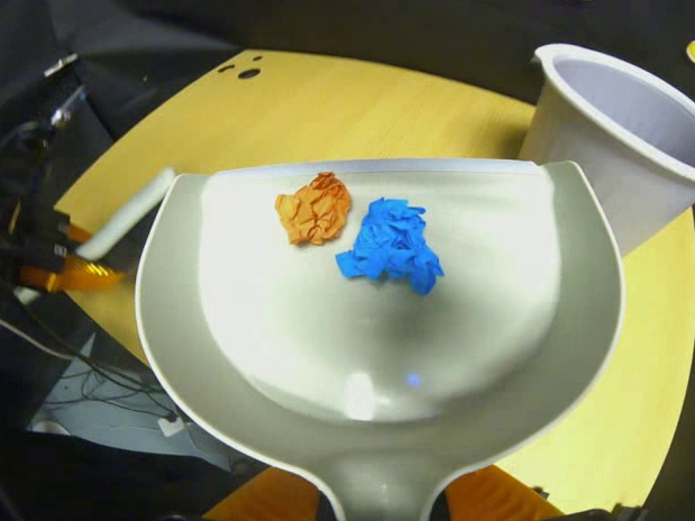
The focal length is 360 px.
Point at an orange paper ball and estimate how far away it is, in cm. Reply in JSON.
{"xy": [314, 208], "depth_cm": 16.1}
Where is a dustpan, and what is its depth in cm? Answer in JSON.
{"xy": [380, 320], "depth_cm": 15.3}
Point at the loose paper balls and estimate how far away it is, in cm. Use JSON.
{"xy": [391, 244], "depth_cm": 15.7}
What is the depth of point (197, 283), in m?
0.153
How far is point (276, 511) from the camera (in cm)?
7.9
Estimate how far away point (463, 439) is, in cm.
11.2
